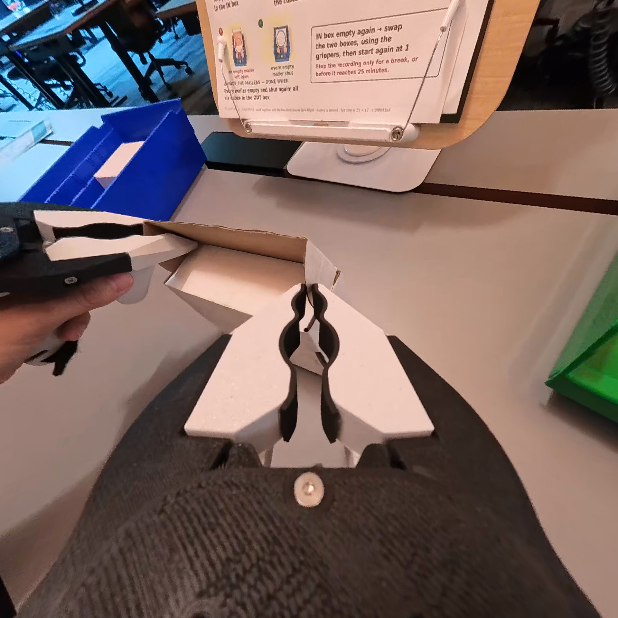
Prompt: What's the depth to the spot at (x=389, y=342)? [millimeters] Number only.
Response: 91

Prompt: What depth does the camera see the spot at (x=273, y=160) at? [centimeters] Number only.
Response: 46.8

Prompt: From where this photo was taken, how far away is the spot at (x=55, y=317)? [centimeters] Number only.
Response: 16.9

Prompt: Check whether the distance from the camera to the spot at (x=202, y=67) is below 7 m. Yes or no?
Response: yes

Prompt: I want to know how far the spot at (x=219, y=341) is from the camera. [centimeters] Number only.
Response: 9.1

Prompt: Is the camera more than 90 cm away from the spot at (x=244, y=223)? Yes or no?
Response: no

